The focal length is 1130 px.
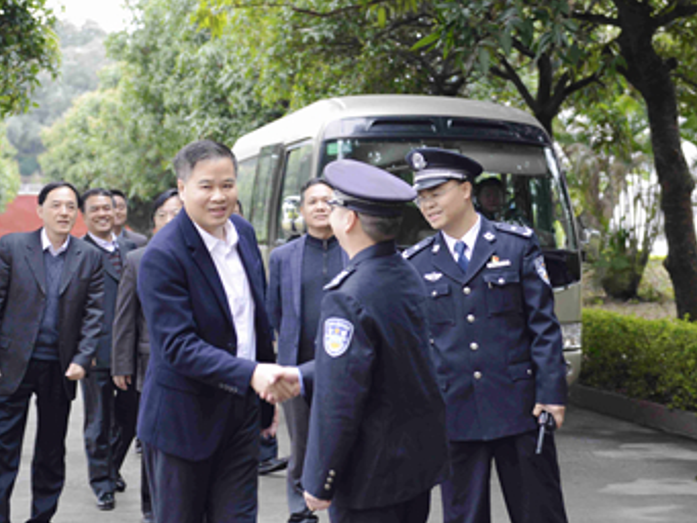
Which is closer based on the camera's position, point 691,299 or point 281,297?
point 281,297

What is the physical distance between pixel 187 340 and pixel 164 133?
1389 inches

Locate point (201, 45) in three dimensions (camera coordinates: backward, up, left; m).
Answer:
(-30.97, 5.83, 3.98)

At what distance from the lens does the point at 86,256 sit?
6911 mm

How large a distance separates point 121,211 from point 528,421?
601 cm

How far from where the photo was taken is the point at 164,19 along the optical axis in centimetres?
3628

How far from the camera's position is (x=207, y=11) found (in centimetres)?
1546

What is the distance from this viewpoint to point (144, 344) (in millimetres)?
7261

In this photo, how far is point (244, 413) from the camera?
435 centimetres

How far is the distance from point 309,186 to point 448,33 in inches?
129

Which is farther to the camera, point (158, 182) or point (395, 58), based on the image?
point (158, 182)

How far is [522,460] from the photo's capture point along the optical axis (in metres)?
4.69

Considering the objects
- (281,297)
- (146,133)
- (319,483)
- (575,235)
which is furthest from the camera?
(146,133)

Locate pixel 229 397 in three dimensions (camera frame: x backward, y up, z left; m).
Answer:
(-4.26, -0.51, 0.45)

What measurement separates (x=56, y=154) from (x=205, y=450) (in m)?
59.1

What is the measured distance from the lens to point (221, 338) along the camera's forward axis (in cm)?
425

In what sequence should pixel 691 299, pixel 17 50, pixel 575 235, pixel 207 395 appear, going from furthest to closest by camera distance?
pixel 17 50 > pixel 691 299 > pixel 575 235 > pixel 207 395

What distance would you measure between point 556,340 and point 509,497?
69cm

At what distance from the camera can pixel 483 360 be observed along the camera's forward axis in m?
4.75

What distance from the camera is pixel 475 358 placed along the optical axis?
477 cm

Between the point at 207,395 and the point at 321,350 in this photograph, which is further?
the point at 207,395

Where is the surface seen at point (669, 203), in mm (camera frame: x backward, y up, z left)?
(-12558, 646, -3564)

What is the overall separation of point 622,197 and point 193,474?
67.6ft
